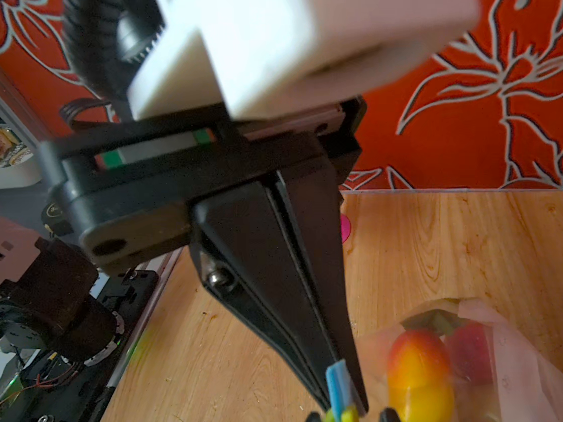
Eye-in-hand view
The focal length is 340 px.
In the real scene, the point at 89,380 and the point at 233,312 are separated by 385 mm, point to point.
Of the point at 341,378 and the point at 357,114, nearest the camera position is the point at 341,378.
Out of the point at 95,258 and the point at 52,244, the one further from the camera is the point at 52,244.
